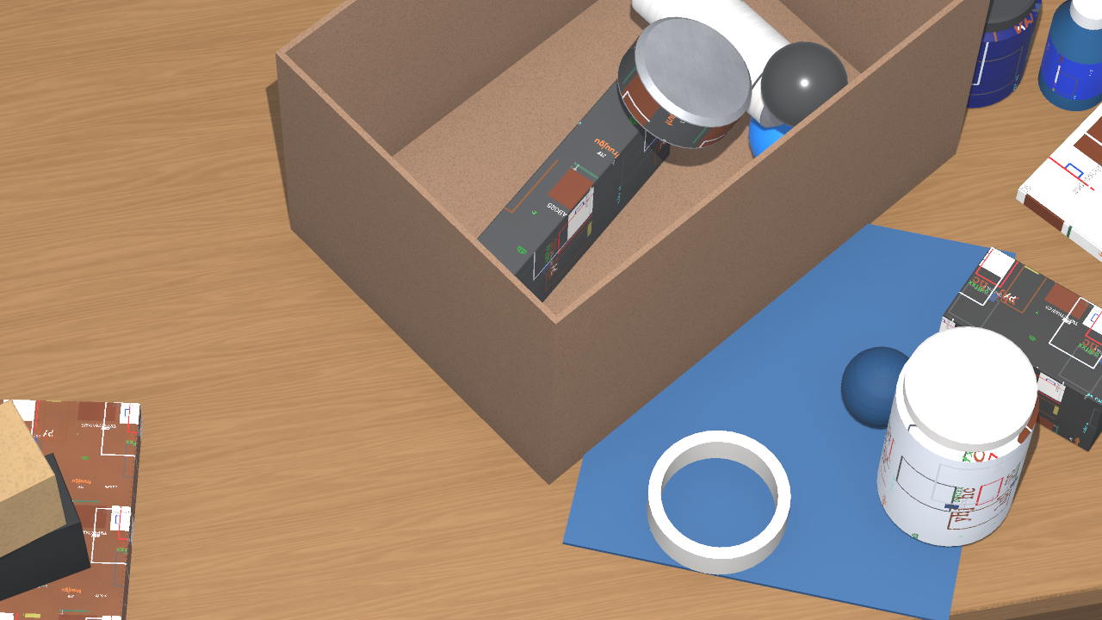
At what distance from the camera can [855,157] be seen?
2.36 metres

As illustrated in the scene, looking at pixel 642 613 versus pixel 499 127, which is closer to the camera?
pixel 642 613

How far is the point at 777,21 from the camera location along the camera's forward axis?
2549mm

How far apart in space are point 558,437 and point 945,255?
0.32 meters

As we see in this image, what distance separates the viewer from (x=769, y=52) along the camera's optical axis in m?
2.40

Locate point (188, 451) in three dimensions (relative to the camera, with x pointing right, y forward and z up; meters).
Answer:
(-0.238, 2.382, -0.093)

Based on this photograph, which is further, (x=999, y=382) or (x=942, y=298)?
(x=942, y=298)

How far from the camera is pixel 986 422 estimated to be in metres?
2.23

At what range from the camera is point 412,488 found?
7.781 feet

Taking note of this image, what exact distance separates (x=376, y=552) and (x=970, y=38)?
510 mm

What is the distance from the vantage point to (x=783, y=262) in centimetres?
240.2

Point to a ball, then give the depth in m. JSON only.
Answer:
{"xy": [801, 80], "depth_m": 2.333}

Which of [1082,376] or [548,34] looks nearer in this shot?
[1082,376]

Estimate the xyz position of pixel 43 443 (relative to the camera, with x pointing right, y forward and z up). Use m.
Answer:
(-0.329, 2.354, -0.087)

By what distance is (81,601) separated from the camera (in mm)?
2301

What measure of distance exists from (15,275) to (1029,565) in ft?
2.30

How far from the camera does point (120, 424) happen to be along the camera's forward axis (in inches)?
92.99

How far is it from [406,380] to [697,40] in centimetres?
29.6
